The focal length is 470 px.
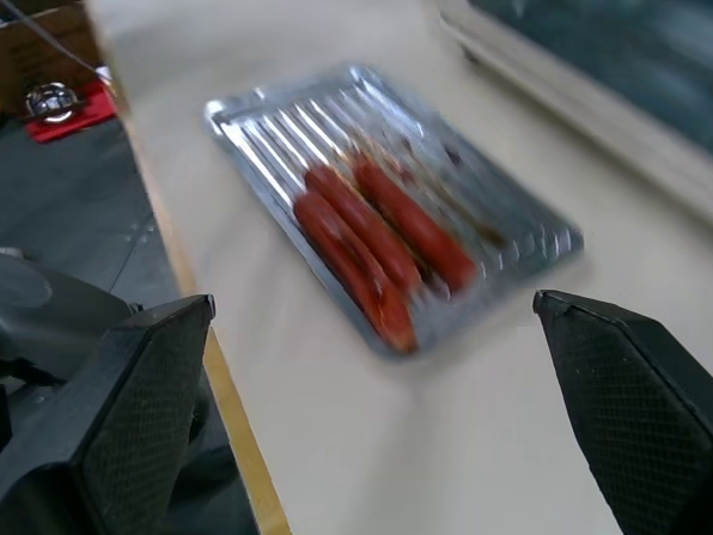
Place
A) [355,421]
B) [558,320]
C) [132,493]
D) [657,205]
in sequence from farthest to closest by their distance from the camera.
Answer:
[657,205], [355,421], [558,320], [132,493]

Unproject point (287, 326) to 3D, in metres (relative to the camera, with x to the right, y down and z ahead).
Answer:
(-0.033, 0.028, 0.229)

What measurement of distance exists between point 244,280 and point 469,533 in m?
0.156

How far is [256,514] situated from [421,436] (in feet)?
0.233

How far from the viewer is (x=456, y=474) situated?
0.183 m

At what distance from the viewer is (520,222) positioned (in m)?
0.270

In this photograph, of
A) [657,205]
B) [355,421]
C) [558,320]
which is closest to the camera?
[558,320]

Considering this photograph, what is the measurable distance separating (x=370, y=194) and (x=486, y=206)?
6.9 centimetres

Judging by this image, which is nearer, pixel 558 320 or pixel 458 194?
pixel 558 320

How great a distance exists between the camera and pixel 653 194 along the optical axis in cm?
29.0

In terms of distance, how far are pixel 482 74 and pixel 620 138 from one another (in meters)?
0.140

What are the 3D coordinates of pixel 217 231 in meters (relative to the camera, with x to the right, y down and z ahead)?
(-0.081, -0.021, 0.273)

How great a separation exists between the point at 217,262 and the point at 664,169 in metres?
0.255

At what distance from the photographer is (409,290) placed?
0.765 ft

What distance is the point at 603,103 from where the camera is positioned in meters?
0.279

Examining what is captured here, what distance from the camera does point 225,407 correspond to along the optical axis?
0.204m

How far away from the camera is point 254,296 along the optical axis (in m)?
0.242

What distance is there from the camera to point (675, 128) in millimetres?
255

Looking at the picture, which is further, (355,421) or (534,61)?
(534,61)

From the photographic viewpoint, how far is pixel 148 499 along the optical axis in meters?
0.069

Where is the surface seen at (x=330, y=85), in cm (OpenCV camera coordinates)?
(-2.0, -13.9, 36.1)

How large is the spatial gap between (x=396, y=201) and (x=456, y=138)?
0.086 m

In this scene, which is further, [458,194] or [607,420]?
[458,194]
